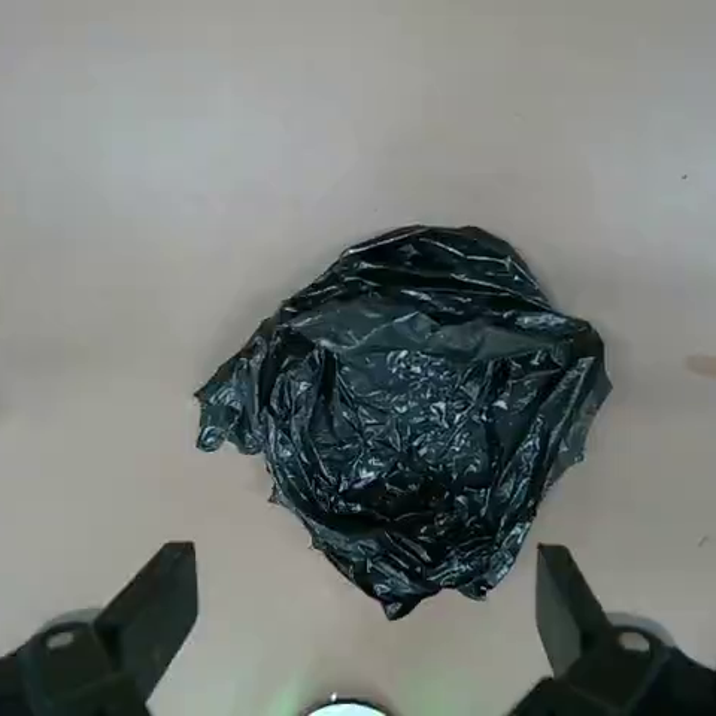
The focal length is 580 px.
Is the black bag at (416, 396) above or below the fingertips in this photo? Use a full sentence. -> The black bag at (416, 396) appears above the fingertips in the photo.
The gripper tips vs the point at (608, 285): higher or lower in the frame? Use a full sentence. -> In the frame, the gripper tips appear lower than the point at (608, 285).
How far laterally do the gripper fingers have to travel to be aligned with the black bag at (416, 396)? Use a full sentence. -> Centering the tool tip on the black bag at (416, 396) calls for a sideways translation of 1.7 cm to the right.
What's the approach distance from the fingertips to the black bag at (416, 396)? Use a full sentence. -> Moving straight along its axis, the tool tip reaches the level of the black bag at (416, 396) after 44.2 cm.
